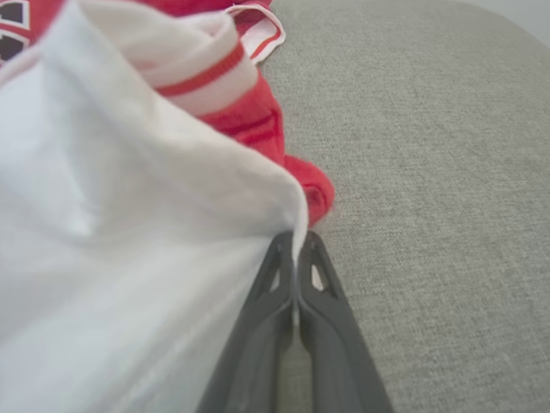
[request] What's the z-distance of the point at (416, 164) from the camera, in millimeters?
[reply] 150 mm.
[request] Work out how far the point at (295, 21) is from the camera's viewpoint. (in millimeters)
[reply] About 251 mm.
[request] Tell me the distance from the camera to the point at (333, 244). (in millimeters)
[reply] Around 122 mm.
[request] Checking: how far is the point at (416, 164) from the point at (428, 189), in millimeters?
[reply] It's about 15 mm.
